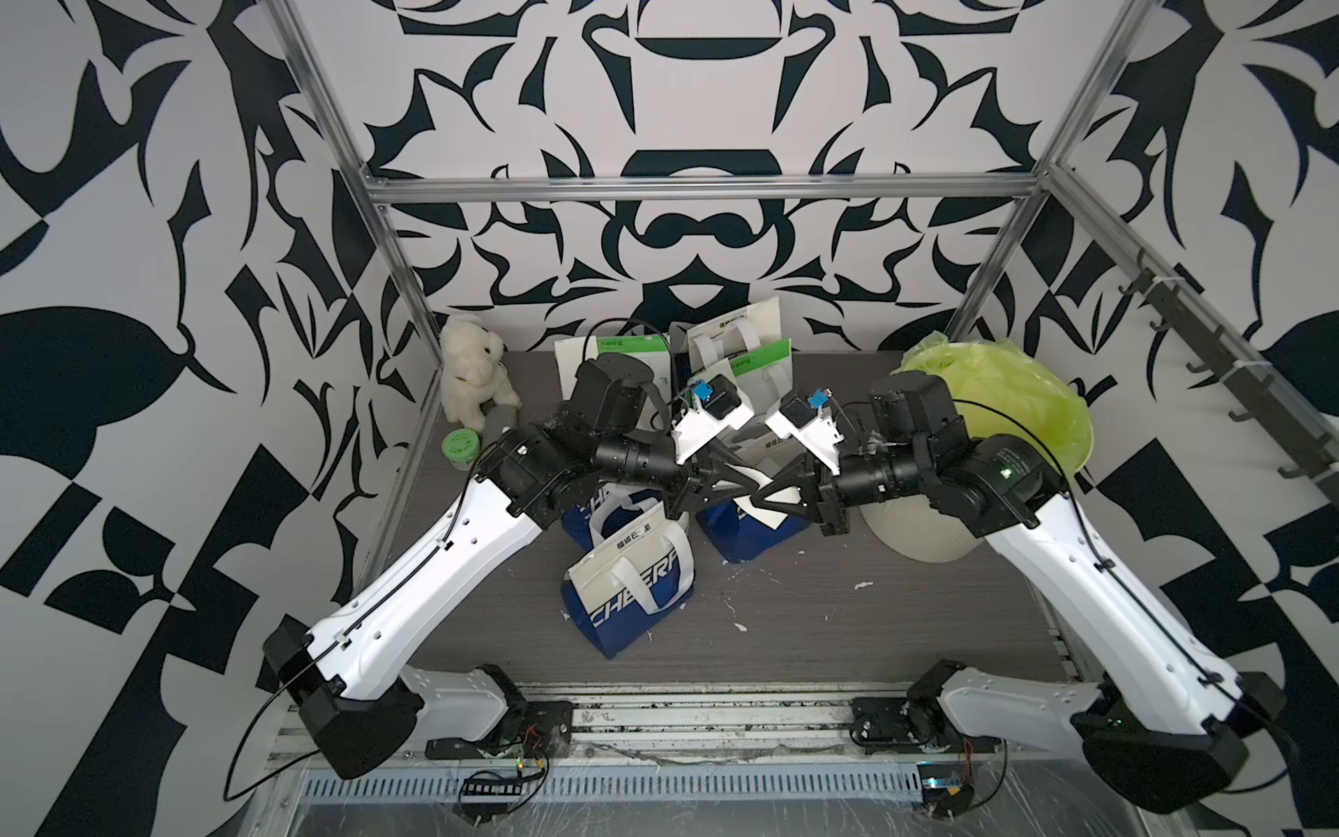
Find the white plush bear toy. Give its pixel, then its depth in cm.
(474, 372), 97.9 cm
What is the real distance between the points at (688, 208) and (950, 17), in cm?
48.6
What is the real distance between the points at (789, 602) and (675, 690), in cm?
23.1
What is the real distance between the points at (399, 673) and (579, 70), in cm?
84.5
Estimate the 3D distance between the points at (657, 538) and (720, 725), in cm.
30.0
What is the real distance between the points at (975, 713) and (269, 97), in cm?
125.0
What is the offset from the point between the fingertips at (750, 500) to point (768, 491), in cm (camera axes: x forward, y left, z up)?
-2.0, -1.7, 1.4
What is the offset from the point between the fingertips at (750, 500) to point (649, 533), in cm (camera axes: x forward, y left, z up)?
9.6, 11.9, -6.0
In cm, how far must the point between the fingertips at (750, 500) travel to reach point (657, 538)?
17.2
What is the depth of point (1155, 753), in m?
0.396
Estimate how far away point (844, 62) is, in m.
0.827
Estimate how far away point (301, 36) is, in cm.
77.9
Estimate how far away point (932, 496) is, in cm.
48.2
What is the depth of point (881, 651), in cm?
82.2
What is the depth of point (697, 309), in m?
1.184
